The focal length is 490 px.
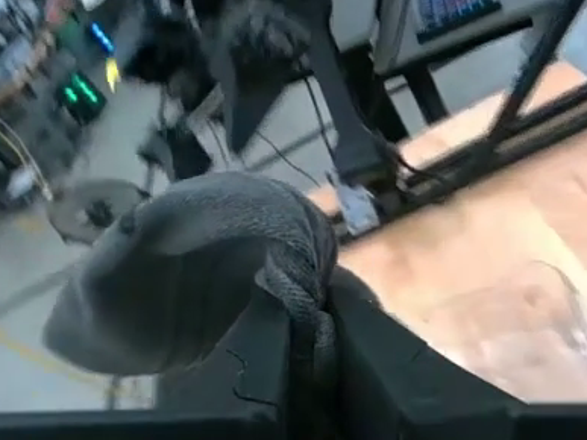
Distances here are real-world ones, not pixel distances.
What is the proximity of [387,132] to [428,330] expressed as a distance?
22.47 inches

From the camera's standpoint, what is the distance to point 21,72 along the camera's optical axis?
4460mm

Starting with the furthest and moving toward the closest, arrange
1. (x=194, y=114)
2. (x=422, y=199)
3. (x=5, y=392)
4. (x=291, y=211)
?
(x=5, y=392), (x=422, y=199), (x=194, y=114), (x=291, y=211)

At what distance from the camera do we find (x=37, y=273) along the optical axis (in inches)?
132.17

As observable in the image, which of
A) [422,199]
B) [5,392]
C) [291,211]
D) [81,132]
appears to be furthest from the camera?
[81,132]

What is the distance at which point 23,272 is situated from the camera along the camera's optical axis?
11.457 ft

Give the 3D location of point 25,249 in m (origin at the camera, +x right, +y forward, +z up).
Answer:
(-2.141, 3.744, -0.236)

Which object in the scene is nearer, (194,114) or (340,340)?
(340,340)

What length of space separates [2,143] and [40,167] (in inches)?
15.15

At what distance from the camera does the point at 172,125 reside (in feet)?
1.350

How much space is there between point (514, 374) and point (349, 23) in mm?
790

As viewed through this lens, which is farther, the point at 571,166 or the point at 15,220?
the point at 15,220

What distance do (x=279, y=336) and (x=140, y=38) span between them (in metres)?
0.333

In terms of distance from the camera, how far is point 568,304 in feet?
1.982

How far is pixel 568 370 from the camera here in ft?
1.830

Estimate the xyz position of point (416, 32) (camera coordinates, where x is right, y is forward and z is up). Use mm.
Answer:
(244, 1000, 376)

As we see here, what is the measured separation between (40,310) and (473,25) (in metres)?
2.983

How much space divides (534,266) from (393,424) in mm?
663

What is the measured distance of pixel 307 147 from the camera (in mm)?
2719

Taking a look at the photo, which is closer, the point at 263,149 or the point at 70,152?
the point at 263,149

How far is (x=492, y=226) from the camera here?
726 mm

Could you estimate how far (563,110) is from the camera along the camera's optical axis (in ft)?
2.559

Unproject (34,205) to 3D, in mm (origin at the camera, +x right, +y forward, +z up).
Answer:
(-2342, 4243, 130)
